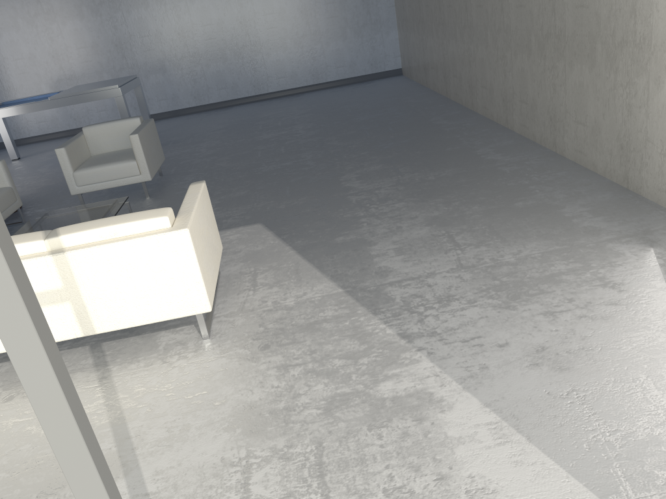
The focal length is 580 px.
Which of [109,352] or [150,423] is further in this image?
[109,352]

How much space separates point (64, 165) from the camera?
5183 millimetres

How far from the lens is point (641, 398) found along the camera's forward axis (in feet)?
6.57

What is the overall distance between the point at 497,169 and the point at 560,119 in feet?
1.99

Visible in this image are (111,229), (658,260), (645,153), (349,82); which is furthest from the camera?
(349,82)

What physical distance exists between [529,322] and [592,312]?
28 centimetres

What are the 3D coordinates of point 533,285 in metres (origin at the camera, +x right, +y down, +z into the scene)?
(0.98, 0.18, 2.81)

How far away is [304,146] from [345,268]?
3169 millimetres

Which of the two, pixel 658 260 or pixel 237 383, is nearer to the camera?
pixel 237 383

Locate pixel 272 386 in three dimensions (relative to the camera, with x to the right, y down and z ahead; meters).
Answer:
(-0.25, 0.57, 2.41)

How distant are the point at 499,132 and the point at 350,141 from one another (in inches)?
60.2

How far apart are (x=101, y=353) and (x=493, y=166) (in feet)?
10.5

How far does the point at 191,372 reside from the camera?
261 cm

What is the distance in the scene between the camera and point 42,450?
7.47 ft

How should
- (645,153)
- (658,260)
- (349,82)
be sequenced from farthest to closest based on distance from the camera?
(349,82) > (645,153) > (658,260)

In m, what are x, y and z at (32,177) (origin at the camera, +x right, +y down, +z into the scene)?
(-3.69, -0.88, 7.08)

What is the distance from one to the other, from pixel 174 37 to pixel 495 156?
6418 mm

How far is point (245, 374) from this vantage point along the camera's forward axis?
252 centimetres

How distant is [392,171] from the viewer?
192 inches

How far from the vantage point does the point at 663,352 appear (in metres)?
2.20

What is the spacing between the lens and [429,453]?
1.93 m

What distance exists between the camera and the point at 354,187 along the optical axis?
466cm

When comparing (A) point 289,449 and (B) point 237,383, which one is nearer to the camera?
(A) point 289,449
